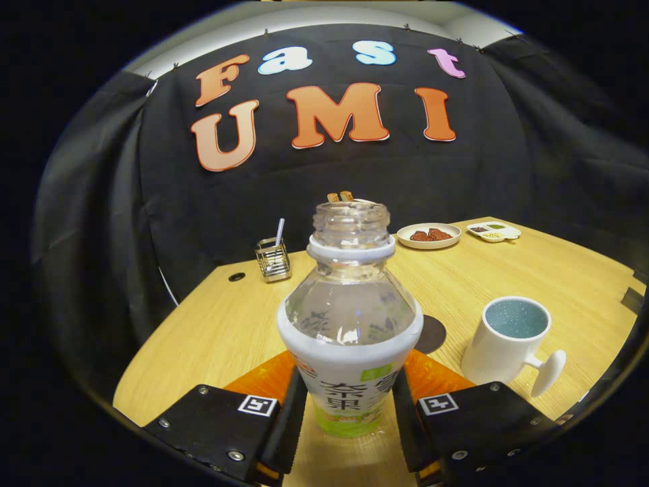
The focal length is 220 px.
Question: What's nearer the camera in this picture, the orange mat located at [263, 379] or the dark round coaster located at [433, 333]?
Answer: the orange mat

Question: Check whether the table located at [216, 331] lies at a greater depth than the spot at pixel [288, 273].
Answer: no

Question: I wonder if the divided white dish located at [494, 231] is further away from the camera than the spot at pixel [322, 327].
Answer: yes

Question: How far is the spot at pixel [436, 228] beyond the white cup located at [510, 341] as seen from the camera?
Answer: 51.0 cm

Question: The small metal holder located at [272, 258] is how far from the camera?
Answer: 53.1 cm

Question: How far away from the viewer does the spot at pixel [375, 251] sit?
Answer: 7.6 cm

